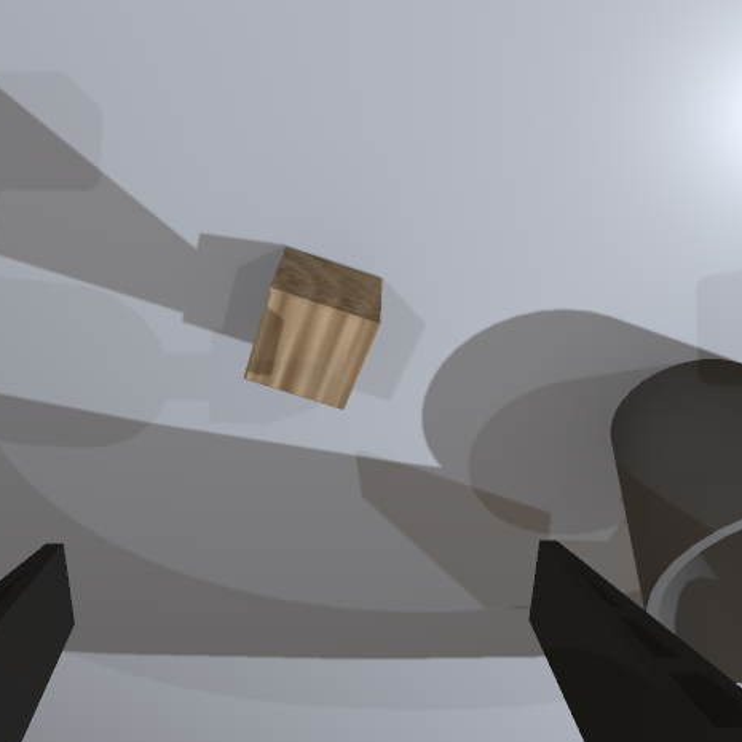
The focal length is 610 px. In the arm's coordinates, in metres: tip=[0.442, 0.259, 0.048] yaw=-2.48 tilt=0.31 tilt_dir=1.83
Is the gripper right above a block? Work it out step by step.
Block: at (315, 329)
Where the gripper would land: (335, 362)
Offset right in the picture ≈ -0.006 m
Offset up in the picture ≈ 0.010 m
Picture right, in the arm's axes = (cos(yaw), sin(yaw)) = (cos(-2.48), sin(-2.48)) = (-0.789, -0.614)
Picture up, in the arm's axes = (-sin(yaw), cos(yaw)) = (0.614, -0.789)
Move = offset right × picture right + offset up × picture up = -0.006 × (-0.789, -0.614) + 0.010 × (0.614, -0.789) = (0.011, -0.004) m
New position = tip + move = (0.442, 0.259) + (0.011, -0.004) = (0.453, 0.255) m
Distance to move = √(0.011² + (-0.004)²) = 0.012 m
Lined up (within 0.02 m)? 0.012 < 0.02, so yes
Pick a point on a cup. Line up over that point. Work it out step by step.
Cup: at (712, 484)
Where the gripper would land: (335, 362)
Offset right in the picture ≈ 0.099 m
Offset up in the picture ≈ -0.011 m
Picture right, in the arm's axes = (cos(yaw), sin(yaw)) = (cos(-2.48), sin(-2.48)) = (-0.789, -0.614)
Picture up, in the arm's axes = (-sin(yaw), cos(yaw)) = (0.614, -0.789)
Move = offset right × picture right + offset up × picture up = 0.099 × (-0.789, -0.614) + (-0.011) × (0.614, -0.789) = (-0.085, -0.052) m
New position = tip + move = (0.442, 0.259) + (-0.085, -0.052) = (0.357, 0.207) m
Distance to move = √((-0.085)² + (-0.052)²) = 0.100 m
Lined up before moving (within 0.02 m)? 0.100 ≥ 0.02, so no
